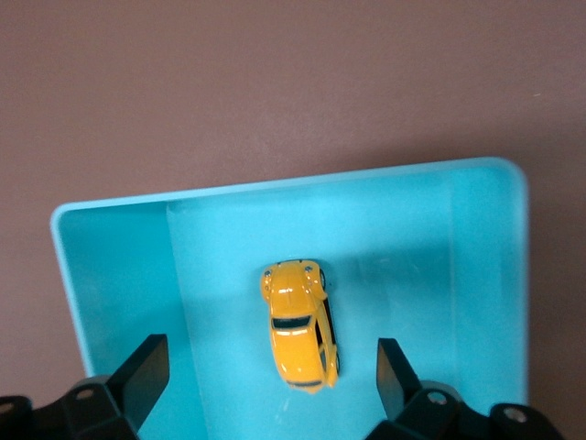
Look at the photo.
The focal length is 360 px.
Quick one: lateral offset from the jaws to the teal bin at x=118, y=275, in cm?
11 to the left
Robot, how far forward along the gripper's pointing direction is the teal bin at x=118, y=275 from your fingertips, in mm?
76
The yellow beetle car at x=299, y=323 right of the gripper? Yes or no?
yes
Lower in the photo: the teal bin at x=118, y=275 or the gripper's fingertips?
the gripper's fingertips
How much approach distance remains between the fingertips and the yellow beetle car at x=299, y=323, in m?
0.09
